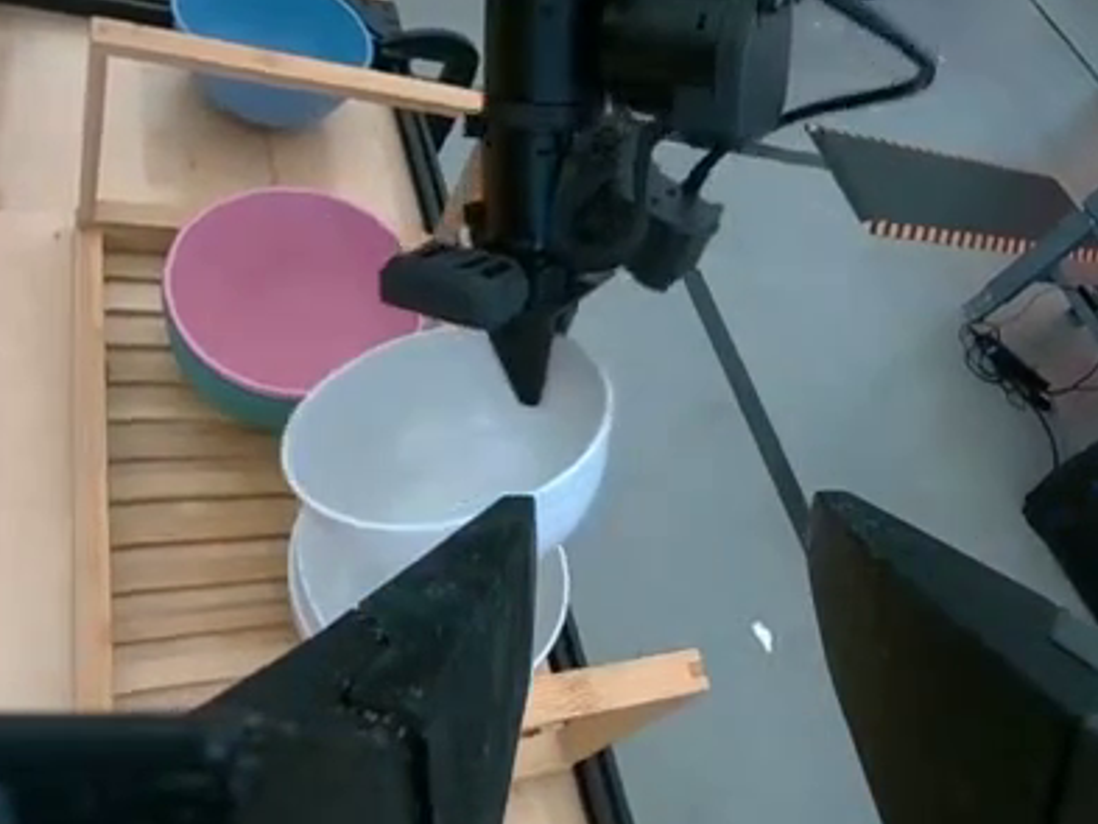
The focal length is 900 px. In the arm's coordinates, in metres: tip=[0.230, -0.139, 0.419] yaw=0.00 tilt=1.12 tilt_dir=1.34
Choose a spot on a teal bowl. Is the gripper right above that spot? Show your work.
Teal bowl: pixel (230, 375)
Going straight down, the gripper lands: below the image
Gap right in the image ≈ -0.062 m
Gap up in the image ≈ 0.259 m
Image right, in the arm's axes = (cos(yaw), sin(yaw)) = (cos(0.00), sin(0.00)) = (1.000, 0.000)
Image up, in the arm's axes = (-sin(yaw), cos(yaw)) = (0.000, 1.000)
Move = gap right · image right + gap up · image up = -0.062 · (1.000, 0.000) + 0.259 · (0.000, 1.000) = (-0.062, 0.259) m
Target = tip + move = (0.230, -0.139) + (-0.062, 0.259) = (0.168, 0.120) m
Distance to move = √((-0.062)² + 0.259²) = 0.266 m
Lined up (within 0.02 m)? 0.266 ≥ 0.02, so no
